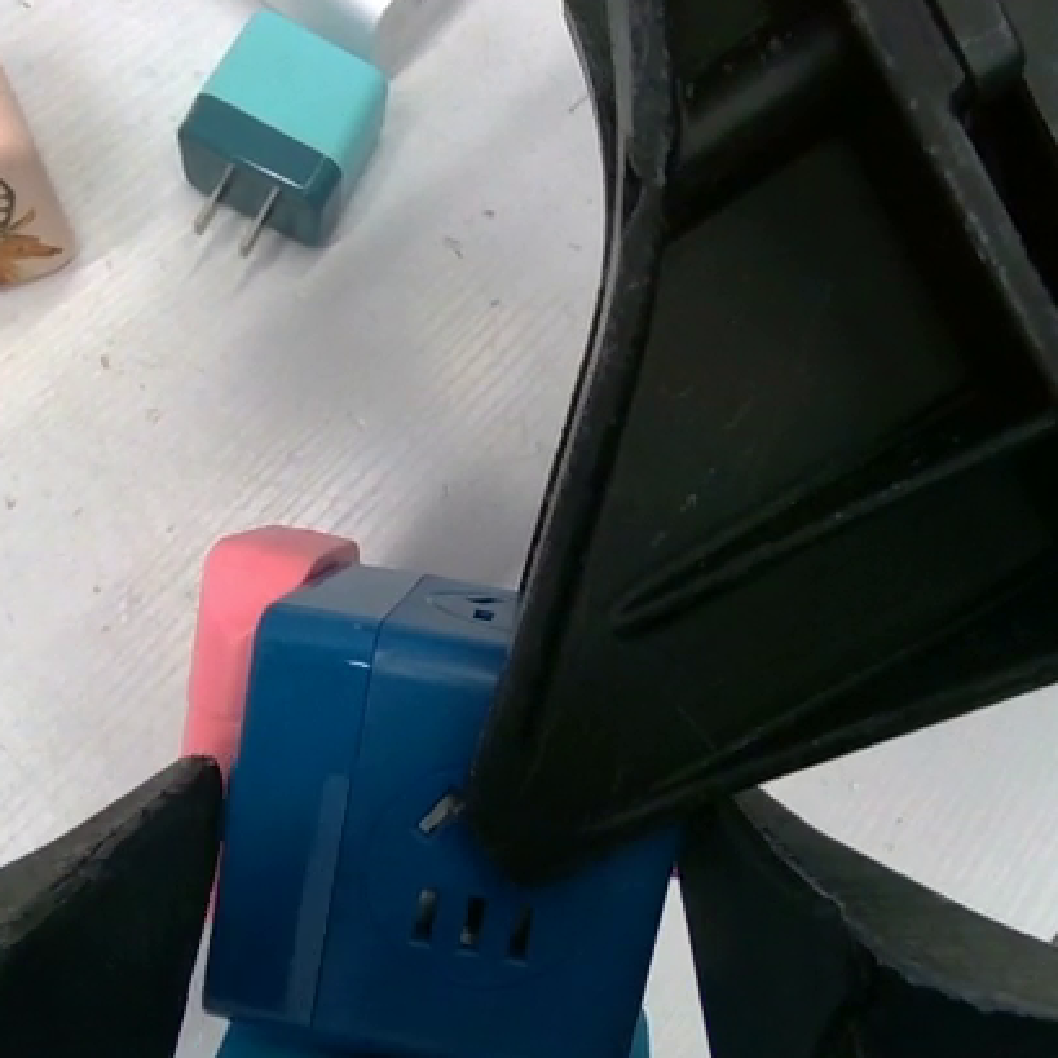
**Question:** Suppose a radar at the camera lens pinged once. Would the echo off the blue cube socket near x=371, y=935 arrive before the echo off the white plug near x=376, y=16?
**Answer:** yes

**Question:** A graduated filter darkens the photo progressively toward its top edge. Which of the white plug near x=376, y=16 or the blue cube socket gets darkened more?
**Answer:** the white plug

